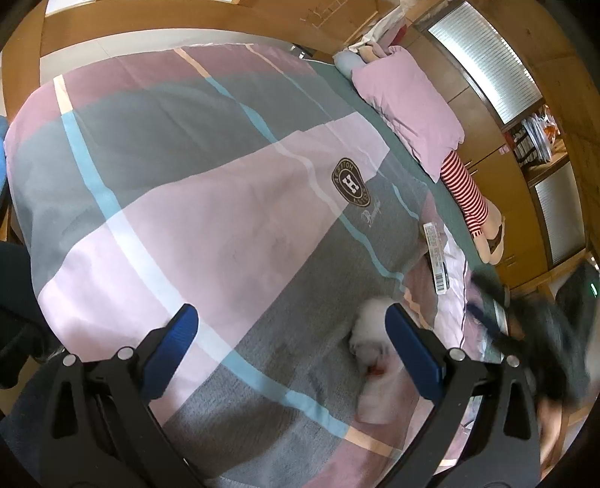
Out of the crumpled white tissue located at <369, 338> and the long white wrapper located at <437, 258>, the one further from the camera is the long white wrapper.
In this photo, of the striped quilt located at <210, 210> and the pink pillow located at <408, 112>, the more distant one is the pink pillow.
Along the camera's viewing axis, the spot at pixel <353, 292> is 9.2 inches out.
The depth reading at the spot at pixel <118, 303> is 4.5 inches.
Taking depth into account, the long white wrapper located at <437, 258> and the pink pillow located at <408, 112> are 22.1 inches apart.
